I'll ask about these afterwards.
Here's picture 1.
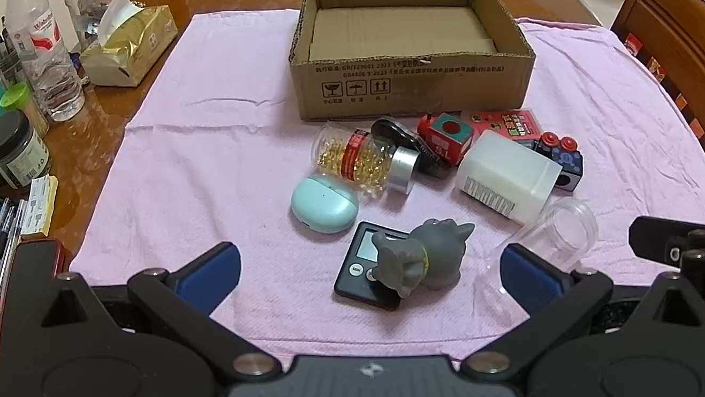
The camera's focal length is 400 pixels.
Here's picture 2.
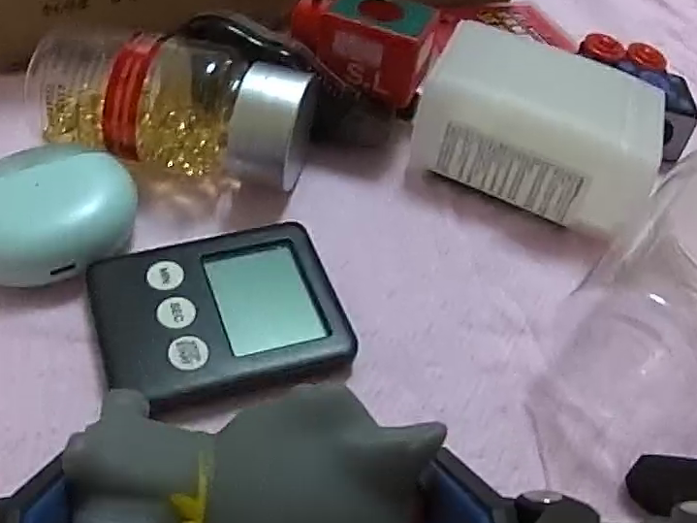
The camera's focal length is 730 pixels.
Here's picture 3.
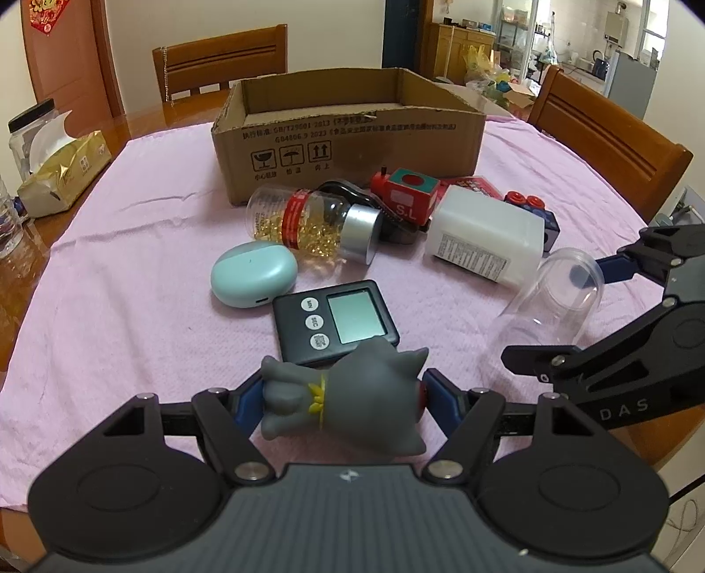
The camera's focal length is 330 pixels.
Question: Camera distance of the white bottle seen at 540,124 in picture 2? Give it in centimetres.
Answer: 21.9 cm.

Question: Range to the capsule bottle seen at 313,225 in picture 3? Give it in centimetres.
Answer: 21.3 cm.

